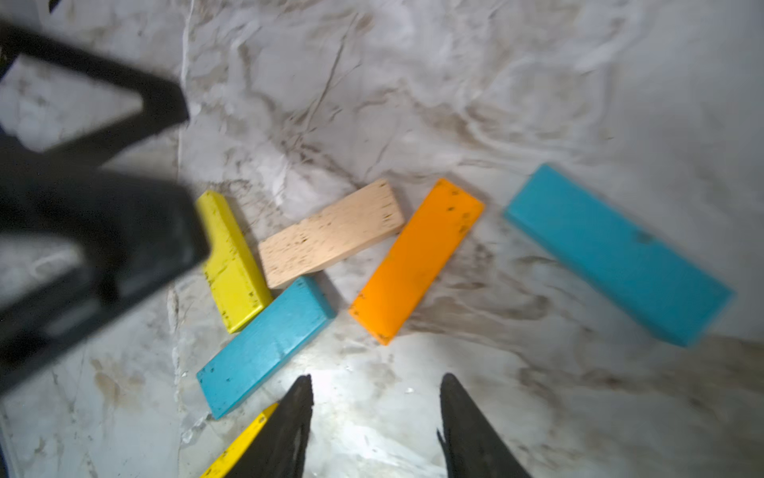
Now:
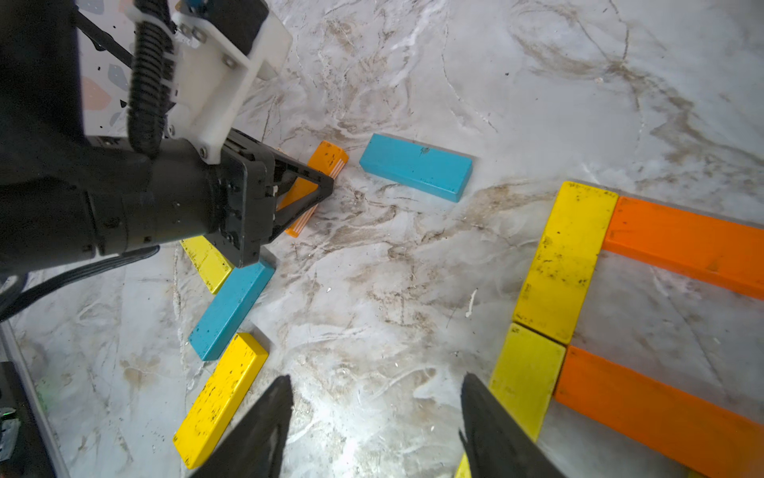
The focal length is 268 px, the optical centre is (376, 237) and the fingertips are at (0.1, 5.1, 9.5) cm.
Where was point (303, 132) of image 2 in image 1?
[399, 99]
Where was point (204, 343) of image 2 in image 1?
[221, 397]
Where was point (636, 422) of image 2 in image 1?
out of view
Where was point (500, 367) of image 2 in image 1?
out of view
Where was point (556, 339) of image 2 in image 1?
out of view
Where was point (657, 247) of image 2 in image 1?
out of view
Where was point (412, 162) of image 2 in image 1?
[616, 254]
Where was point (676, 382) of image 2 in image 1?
out of view
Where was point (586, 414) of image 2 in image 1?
out of view
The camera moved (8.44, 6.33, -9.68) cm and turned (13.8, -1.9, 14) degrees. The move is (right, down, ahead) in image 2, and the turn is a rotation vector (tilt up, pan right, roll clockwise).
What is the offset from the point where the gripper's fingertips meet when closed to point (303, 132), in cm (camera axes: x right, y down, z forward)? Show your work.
In image 1: (399, 99)
Lens distortion: small
With the camera's turn undone = (399, 99) rotated by (-13.8, 1.9, -14) degrees = (382, 170)
Shift in x = 382 - 303 = 79 px
Pixels from centre = 382 - 376 = 6 px
Depth = (focal length * move right - pixels from centre * move ahead) / shift = (268 * 8.44 - 6 * (-9.68)) / 79 = (2261.92 - (-58.08)) / 79 = 2320 / 79 = 29.4 cm
Right of the camera ≈ -8.0 cm
Down from the camera ≈ -10.8 cm
Offset = (right, down, depth) - fingertips = (-8.0, -10.8, 29.4) - (0.1, 5.1, 9.5) = (-8.1, -15.9, 19.9) cm
Would closing now pinch that exact spot? no
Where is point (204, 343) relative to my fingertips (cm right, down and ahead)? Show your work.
In image 1: (221, 397)
Lens distortion: small
With the camera's turn undone = (221, 397) rotated by (-13.8, 1.9, -14) degrees = (260, 539)
Shift in y = 539 - 343 = 196 px
Pixels from centre = 539 - 237 = 302 px
Depth = (focal length * move down - pixels from centre * move ahead) / shift = (268 * 6.33 - 302 * (-9.68)) / 196 = (1696.44 - (-2923.36)) / 196 = 4619.8 / 196 = 23.6 cm
Right of the camera ≈ -15.1 cm
Down from the camera ≈ 8.8 cm
Offset = (right, down, depth) - fingertips = (-15.1, 8.8, 23.6) - (0.1, 5.1, 9.5) = (-15.2, 3.7, 14.1) cm
Would closing now pinch that exact spot? no
